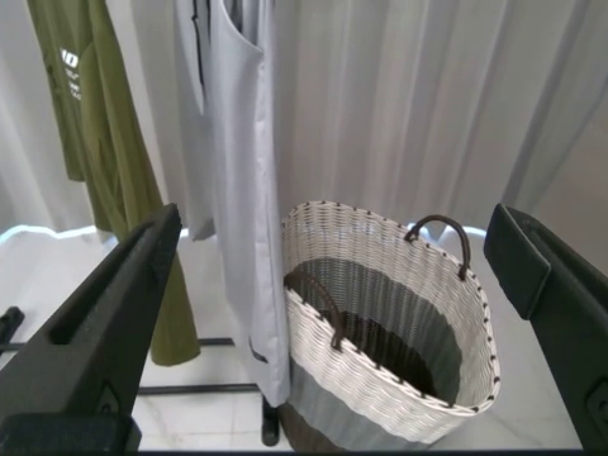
Question: Say the depth of the spot at <506, 348>. Measure in millimetres.
Answer: 1199mm.

Question: Farther one, the spot at <267, 304> or the spot at <51, 291>?
Answer: The spot at <51, 291>.

Question: At what distance from the camera does the spot at <303, 39> appear in millimetres?
Answer: 1150mm.

Question: Straight-line distance, the spot at <267, 304> to the spot at <421, 48> in millimetres?
Answer: 930mm.

Question: How far is the spot at <22, 44> from me, looking through this camera in millimetres?
Answer: 1113mm.

Question: Based on this photo, what's the distance between the spot at <303, 39> and the spot at <506, 348> in millimetres?
Answer: 1073mm.

Question: From this vantage point, how far off is the spot at <421, 48> in millimetres?
Answer: 1169mm.

